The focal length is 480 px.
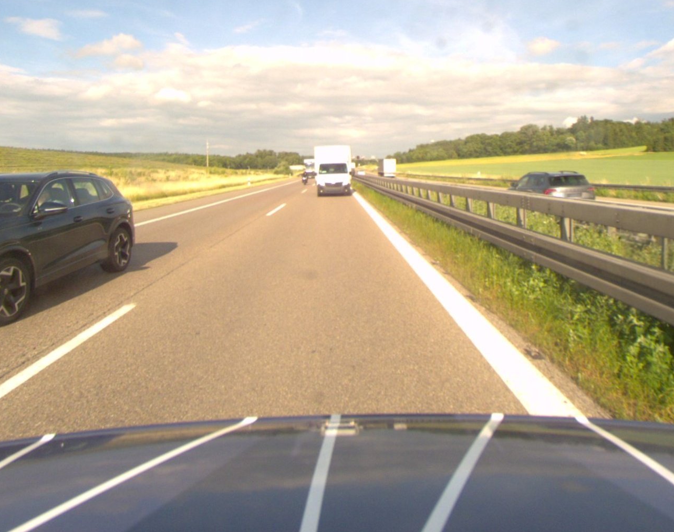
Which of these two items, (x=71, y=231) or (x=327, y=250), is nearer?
(x=71, y=231)

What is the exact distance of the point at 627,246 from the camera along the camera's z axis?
399 centimetres

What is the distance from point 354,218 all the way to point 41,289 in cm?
1129

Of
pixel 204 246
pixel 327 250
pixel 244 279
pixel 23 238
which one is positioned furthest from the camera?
pixel 204 246

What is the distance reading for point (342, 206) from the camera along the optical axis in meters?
21.2

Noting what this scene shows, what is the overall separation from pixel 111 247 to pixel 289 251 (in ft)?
11.9

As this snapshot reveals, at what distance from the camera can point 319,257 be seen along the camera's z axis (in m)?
8.99

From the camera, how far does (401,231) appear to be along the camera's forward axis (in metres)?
12.5

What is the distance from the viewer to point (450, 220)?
9247 millimetres

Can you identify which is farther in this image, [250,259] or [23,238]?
[250,259]

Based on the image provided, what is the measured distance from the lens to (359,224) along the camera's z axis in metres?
14.3

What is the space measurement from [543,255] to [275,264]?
480 centimetres

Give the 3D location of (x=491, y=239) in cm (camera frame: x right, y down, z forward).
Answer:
(215, -39, 672)

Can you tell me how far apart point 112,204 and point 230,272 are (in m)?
2.22

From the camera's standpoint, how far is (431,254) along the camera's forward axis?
904 cm

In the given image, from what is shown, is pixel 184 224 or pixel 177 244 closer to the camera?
pixel 177 244

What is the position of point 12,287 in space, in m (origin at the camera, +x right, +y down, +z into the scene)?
(-3.48, 0.21, 5.25)

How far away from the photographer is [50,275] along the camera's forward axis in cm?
591

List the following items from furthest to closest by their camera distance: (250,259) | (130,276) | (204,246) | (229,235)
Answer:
(229,235), (204,246), (250,259), (130,276)

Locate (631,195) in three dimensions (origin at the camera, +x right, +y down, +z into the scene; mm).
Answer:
(7255, -1742, 11678)

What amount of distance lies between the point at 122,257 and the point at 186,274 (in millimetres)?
1045

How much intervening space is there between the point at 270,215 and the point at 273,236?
578 cm

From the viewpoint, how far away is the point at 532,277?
17.6 ft
